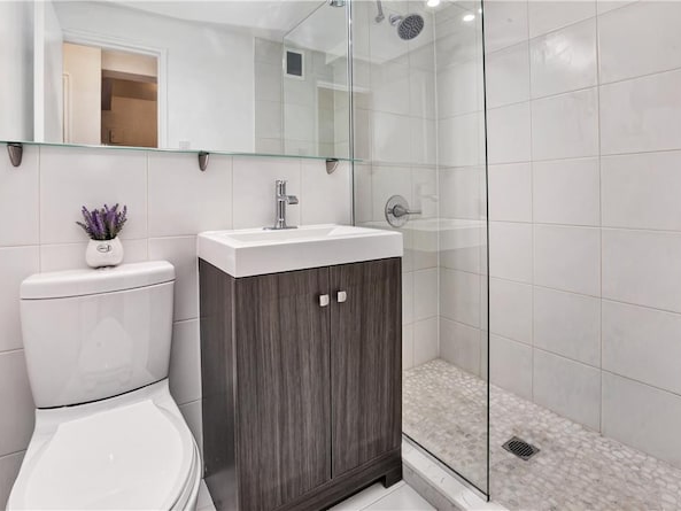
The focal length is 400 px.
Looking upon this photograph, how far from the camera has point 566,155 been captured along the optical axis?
5.49 ft

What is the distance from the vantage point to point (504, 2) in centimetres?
184

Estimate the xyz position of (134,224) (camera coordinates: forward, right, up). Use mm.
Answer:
(1326, -683, 103)

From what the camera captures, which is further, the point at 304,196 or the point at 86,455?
the point at 304,196

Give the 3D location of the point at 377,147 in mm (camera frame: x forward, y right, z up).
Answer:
(1736, 161, 472)

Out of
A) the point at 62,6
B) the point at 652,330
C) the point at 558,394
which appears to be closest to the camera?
the point at 62,6

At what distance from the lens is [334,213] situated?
5.80ft

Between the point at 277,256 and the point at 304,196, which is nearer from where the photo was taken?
the point at 277,256

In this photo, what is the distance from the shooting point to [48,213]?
120 cm

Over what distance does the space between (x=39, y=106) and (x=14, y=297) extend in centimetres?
58

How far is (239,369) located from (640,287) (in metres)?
1.47

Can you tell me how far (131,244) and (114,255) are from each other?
0.11 m

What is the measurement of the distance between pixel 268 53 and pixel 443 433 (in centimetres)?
163

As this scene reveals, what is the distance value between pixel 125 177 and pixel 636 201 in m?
1.82

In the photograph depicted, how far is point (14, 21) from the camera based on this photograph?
1191mm

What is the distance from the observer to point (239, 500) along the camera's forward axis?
113 centimetres

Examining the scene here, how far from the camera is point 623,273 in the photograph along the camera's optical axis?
1534 mm

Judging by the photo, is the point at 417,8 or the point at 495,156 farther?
the point at 495,156

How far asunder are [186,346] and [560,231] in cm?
160

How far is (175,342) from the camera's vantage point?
1.42 metres

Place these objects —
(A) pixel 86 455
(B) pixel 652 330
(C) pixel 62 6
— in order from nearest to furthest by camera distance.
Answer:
(A) pixel 86 455 < (C) pixel 62 6 < (B) pixel 652 330

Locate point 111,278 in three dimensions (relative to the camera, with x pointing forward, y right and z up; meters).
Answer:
(1.14, -0.65, -0.07)

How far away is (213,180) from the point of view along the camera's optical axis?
145cm
